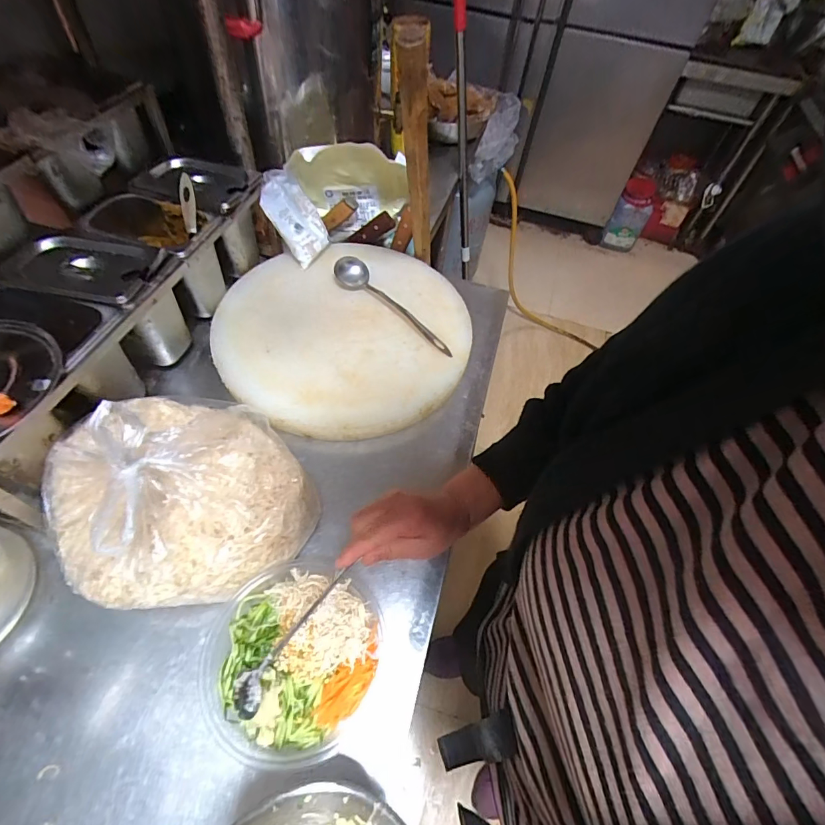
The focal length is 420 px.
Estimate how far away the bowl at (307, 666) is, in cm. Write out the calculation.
Edges: (290, 562), (290, 769)
Physical span ≈ 20.4 cm
Apparent span = 769 - 562 = 207 px
Distance = focal length × physical span / apparent span = 420 × 20.4 / 207 = 41.4 cm
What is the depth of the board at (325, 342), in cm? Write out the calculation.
Edges: (209, 342), (473, 342)
Physical span ≈ 43.6 cm
Apparent span = 473 - 209 = 264 px
Distance = focal length × physical span / apparent span = 420 × 43.6 / 264 = 69.4 cm
